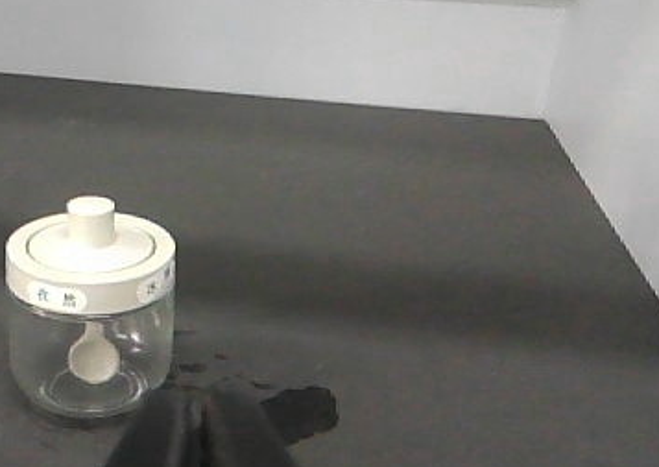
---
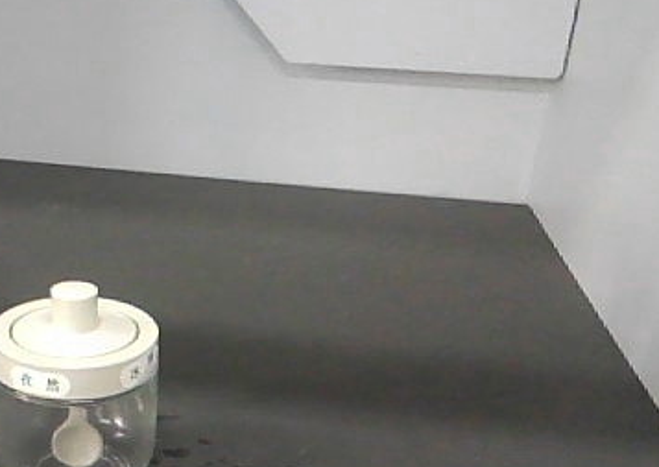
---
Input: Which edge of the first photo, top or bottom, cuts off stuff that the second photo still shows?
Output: Top.
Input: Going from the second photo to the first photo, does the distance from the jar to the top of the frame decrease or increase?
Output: Decrease.
